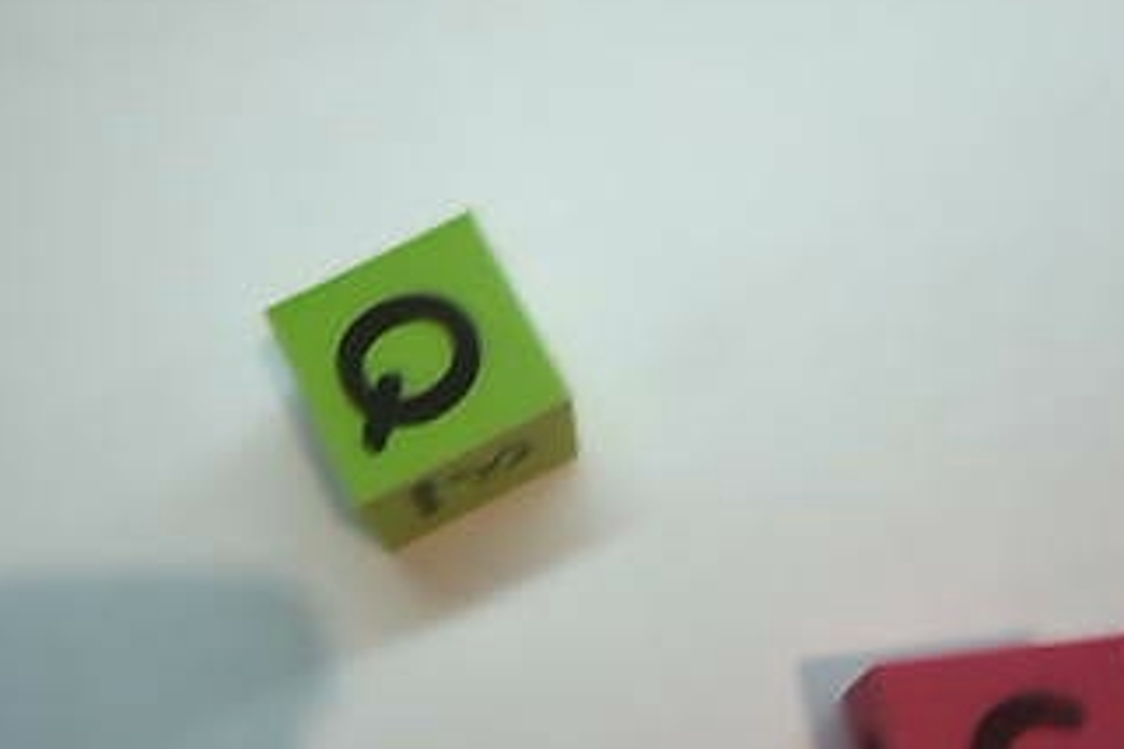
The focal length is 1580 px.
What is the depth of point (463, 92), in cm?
42.3
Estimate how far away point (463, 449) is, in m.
0.333
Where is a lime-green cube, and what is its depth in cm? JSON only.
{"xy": [418, 358], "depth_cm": 34.2}
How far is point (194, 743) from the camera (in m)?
0.362
